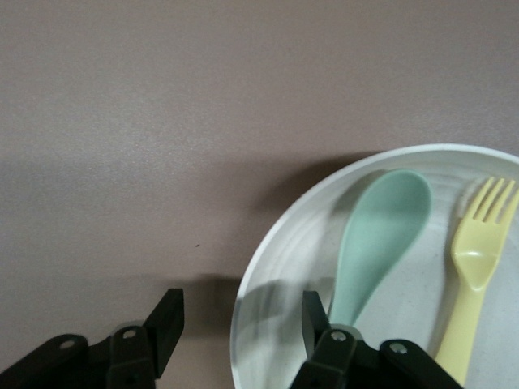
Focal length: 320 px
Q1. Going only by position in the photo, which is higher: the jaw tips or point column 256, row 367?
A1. The jaw tips.

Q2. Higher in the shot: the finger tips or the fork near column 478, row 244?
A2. The fork near column 478, row 244.

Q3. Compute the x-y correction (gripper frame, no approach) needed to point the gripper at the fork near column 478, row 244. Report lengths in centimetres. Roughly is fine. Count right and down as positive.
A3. (13, -4)

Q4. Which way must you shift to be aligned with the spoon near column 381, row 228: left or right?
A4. right

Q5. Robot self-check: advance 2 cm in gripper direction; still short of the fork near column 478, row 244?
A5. No.

